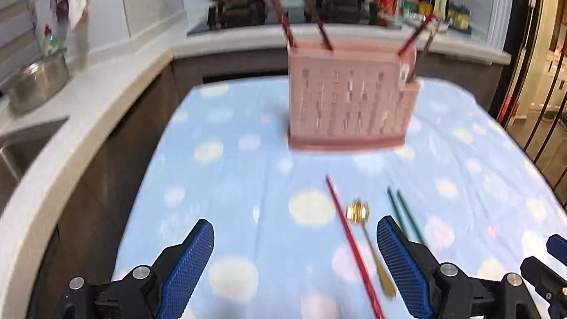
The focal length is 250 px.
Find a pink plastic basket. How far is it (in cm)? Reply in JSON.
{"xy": [353, 98], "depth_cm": 30.9}
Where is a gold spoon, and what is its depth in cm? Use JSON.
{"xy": [357, 211], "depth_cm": 27.2}
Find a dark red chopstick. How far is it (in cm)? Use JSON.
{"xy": [428, 19], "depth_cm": 23.7}
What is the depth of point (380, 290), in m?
0.21
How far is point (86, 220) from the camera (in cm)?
30.2
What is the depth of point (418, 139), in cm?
38.4
